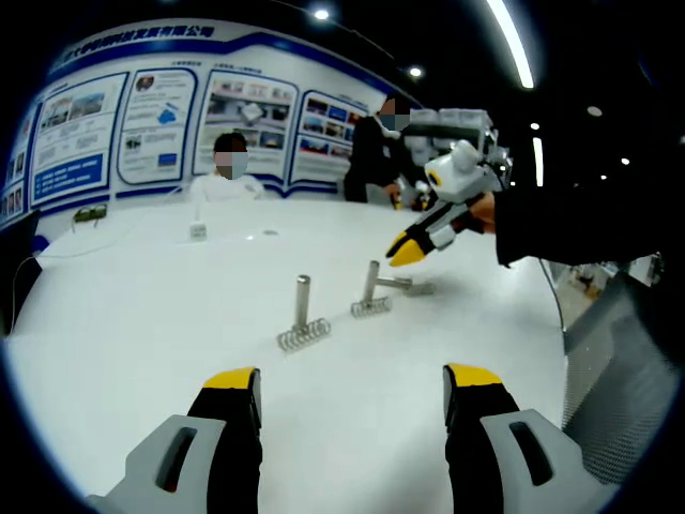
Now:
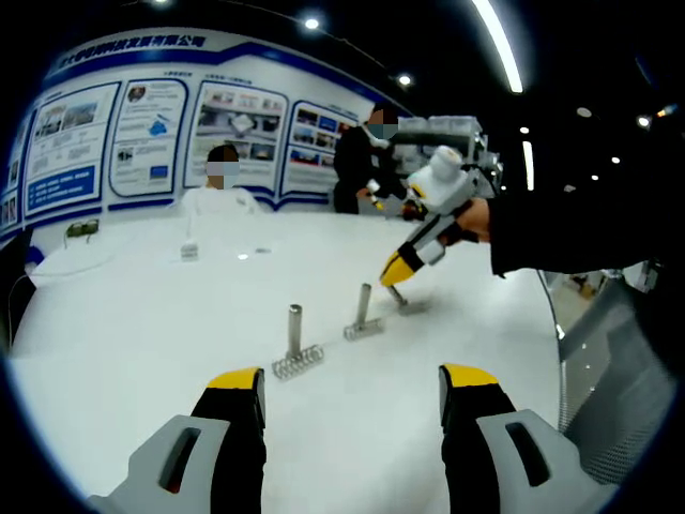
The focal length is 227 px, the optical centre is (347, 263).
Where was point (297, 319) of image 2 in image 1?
[305, 290]
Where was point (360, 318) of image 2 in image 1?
[367, 295]
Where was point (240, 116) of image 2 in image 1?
[249, 104]
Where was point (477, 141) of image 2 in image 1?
[488, 135]
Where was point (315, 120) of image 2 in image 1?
[325, 110]
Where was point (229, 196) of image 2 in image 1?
[238, 183]
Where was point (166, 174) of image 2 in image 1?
[174, 161]
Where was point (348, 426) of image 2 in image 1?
[352, 400]
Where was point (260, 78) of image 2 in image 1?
[270, 68]
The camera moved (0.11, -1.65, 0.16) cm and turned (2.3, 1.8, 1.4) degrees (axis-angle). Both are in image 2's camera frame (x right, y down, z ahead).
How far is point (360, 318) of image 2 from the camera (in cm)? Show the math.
Match in image 1: (367, 295)
Lens distortion: small
Without the rotation = (367, 295) rotated by (-2.3, -1.8, -1.4) degrees = (361, 304)
Shift in y = 304 - 318 = -14 px
Pixels from centre = 304 - 263 = 41 px
Depth = (focal length · move down - pixels from centre · move ahead) / shift = (227 · (-1.65) - 41 · 0.16) / (-14) = (-374.55 - 6.56) / (-14) = -381.11 / (-14) = 27.2 cm
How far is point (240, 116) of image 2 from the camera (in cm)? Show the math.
Match in image 1: (249, 104)
Lens distortion: too large to triangulate
Depth by eye ≈ 162.0 cm
